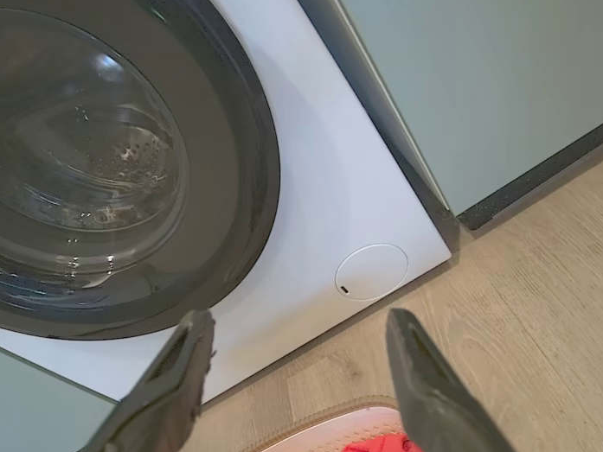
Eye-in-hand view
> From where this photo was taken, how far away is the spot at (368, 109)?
50.6 cm
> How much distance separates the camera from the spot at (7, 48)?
40.0 cm
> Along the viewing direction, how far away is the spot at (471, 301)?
61.8 cm
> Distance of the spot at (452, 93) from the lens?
51.4 cm
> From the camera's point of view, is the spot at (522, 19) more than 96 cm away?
No
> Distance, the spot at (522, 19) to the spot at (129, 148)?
46.1 cm
